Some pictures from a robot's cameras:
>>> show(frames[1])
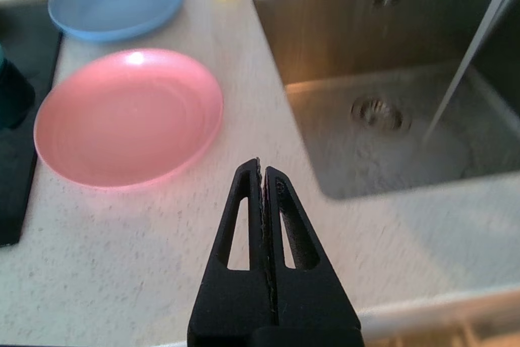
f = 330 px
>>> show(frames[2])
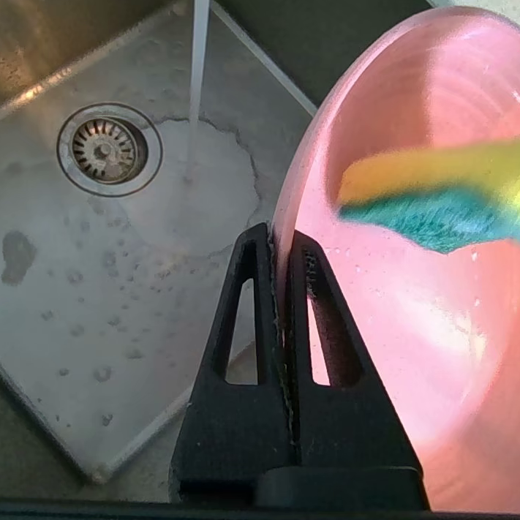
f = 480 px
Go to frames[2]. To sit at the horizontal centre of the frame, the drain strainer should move right.
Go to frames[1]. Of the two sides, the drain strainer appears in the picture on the right.
